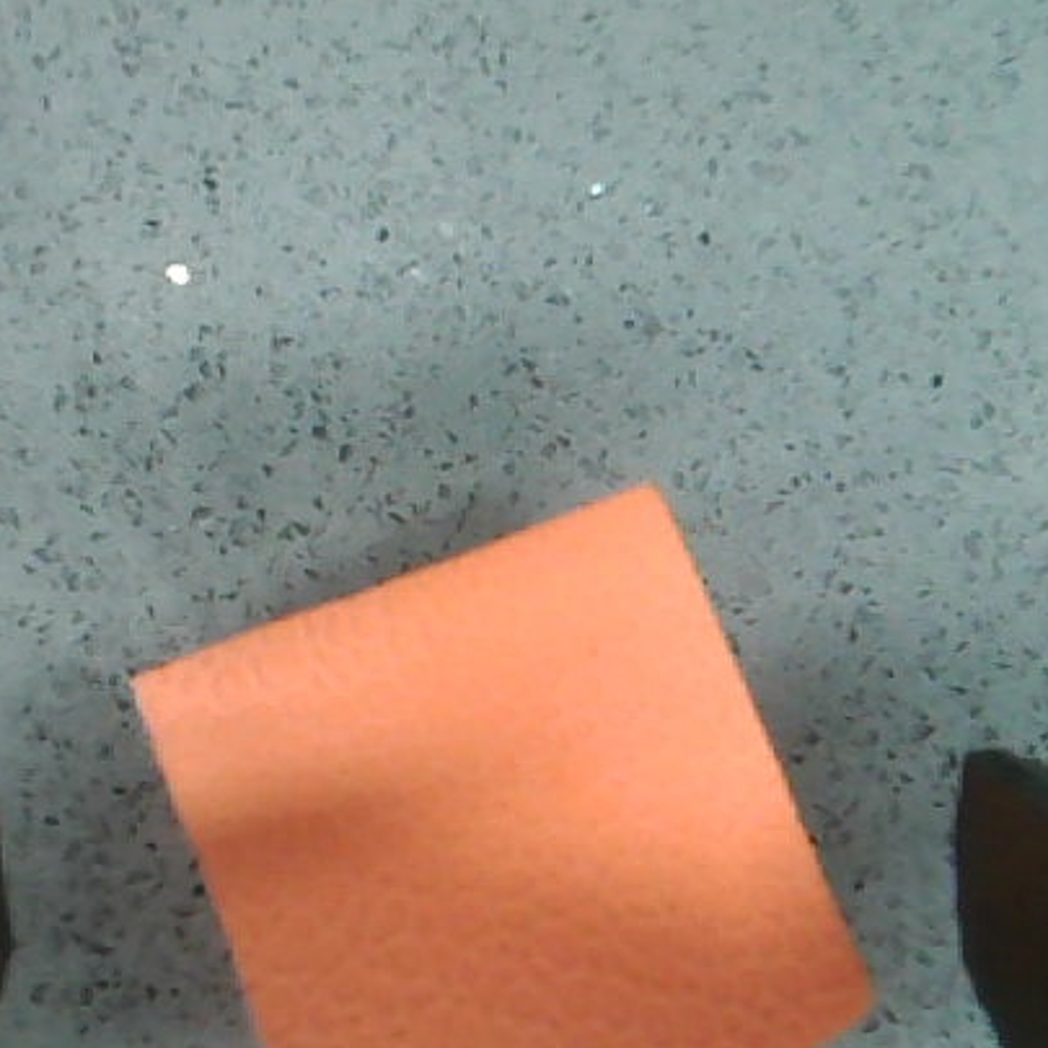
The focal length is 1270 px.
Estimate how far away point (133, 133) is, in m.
0.21
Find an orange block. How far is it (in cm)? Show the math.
Pixel: (487, 811)
Endpoints: (239, 969), (777, 768)
Size in the image = sqrt((777 - 239)^2 + (969 - 768)^2) = 574 px
Real size: about 5.7 cm
Distance = focal length * real size / size in the image = 1270 * 5.7 / 574 = 12.6 cm
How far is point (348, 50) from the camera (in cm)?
21.8
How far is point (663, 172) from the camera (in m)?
0.22
